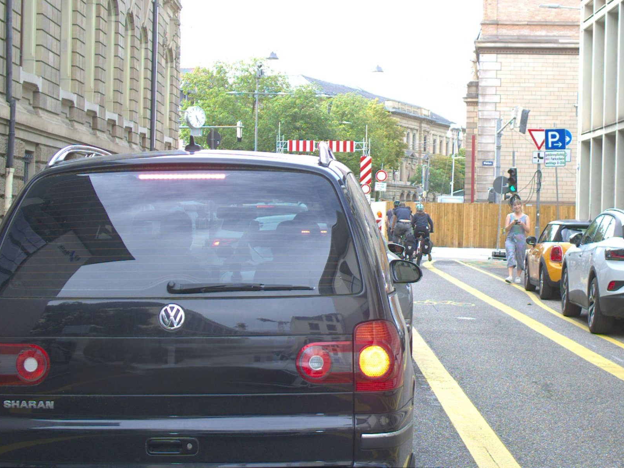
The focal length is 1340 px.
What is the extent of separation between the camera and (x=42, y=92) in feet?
93.9

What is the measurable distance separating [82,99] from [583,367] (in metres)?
20.9

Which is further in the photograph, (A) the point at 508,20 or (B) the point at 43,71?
(A) the point at 508,20

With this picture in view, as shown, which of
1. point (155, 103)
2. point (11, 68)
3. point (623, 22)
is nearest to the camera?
point (11, 68)

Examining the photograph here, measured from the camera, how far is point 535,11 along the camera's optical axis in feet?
210

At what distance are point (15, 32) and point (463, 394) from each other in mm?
16976

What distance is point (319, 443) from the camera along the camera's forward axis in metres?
4.73

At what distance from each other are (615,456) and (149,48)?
36.8 meters

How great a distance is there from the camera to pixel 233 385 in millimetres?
4714

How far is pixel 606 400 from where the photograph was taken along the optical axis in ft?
36.1

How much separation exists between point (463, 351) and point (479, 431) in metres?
5.15

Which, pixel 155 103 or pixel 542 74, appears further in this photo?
pixel 542 74

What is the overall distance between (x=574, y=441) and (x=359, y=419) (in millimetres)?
4567

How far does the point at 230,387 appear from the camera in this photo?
4.75 metres

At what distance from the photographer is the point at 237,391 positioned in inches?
186

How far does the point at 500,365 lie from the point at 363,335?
8.70 metres

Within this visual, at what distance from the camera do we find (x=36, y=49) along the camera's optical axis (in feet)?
95.4

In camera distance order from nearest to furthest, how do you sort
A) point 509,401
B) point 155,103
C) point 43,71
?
point 509,401 → point 43,71 → point 155,103

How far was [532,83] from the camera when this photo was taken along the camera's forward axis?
210 feet

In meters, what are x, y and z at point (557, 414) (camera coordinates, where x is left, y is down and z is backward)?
(-1.86, 1.36, -10.12)

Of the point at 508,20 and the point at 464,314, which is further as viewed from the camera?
the point at 508,20

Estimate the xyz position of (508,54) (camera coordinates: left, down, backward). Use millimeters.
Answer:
(-9443, -8592, -64102)

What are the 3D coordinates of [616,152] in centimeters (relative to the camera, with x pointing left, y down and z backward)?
(-926, -248, -4058)
